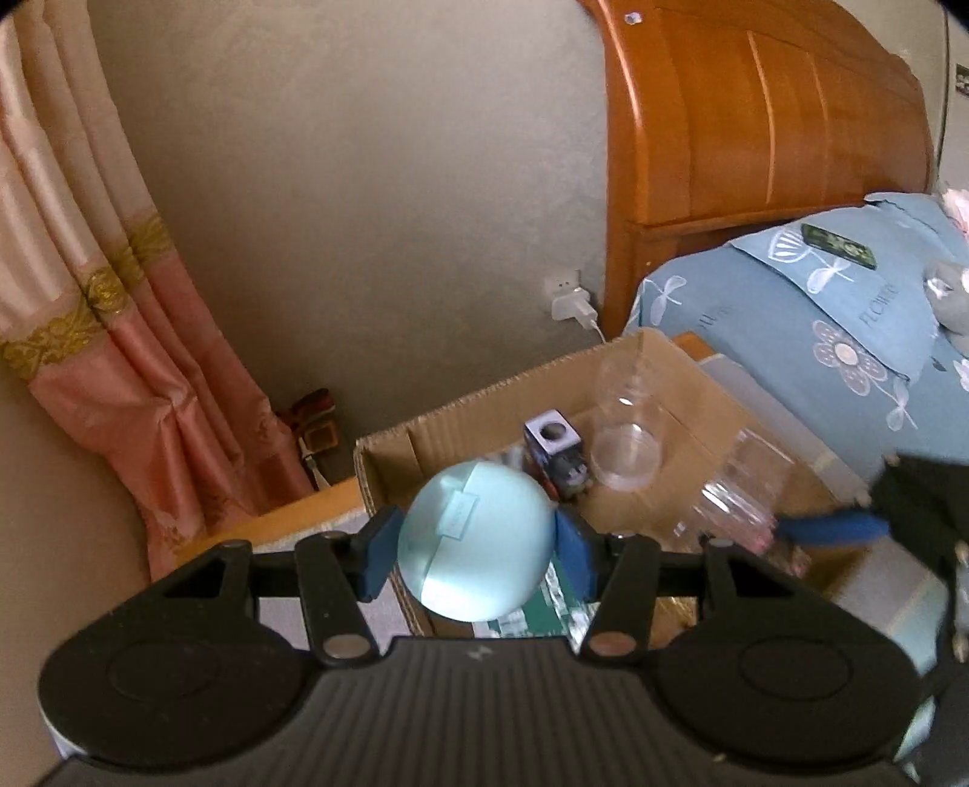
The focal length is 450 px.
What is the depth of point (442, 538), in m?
0.134
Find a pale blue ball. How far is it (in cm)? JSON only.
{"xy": [476, 539], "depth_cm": 13.4}
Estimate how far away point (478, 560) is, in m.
0.130
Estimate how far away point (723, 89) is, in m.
0.568
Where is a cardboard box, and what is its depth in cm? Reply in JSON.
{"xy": [461, 403], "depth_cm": 31.1}
